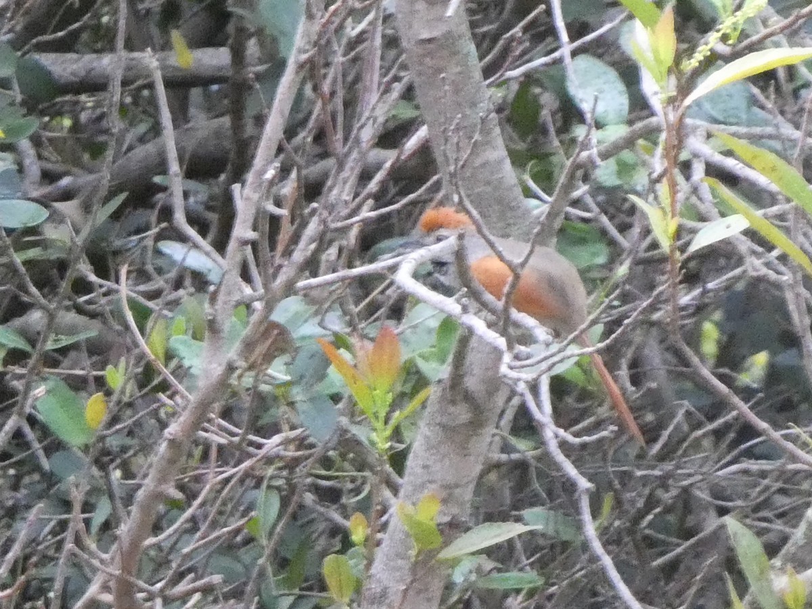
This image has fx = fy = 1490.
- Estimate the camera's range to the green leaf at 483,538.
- 67.0 cm.
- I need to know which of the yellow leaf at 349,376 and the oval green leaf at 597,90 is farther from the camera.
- The oval green leaf.
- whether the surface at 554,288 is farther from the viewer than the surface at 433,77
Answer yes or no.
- Yes.
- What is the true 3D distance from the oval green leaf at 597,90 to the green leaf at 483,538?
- 25.7 cm.
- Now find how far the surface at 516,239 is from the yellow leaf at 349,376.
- 12.9 cm.
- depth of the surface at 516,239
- 71.6 cm.
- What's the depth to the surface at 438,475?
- 69.7 cm.
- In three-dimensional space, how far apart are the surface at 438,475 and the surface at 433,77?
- 18.6 cm.
